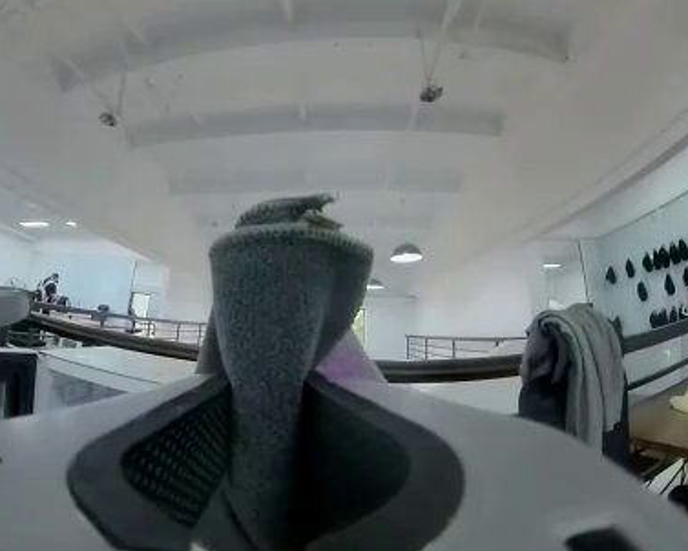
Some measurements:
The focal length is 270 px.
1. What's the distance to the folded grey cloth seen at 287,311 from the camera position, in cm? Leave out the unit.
8.8
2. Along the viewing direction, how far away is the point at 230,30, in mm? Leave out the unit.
1754
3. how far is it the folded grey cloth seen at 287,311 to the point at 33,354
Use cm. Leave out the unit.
62.8
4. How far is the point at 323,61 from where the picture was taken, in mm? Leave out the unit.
2311
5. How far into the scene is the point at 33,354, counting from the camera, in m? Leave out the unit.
0.313
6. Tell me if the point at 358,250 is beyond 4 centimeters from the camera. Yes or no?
yes
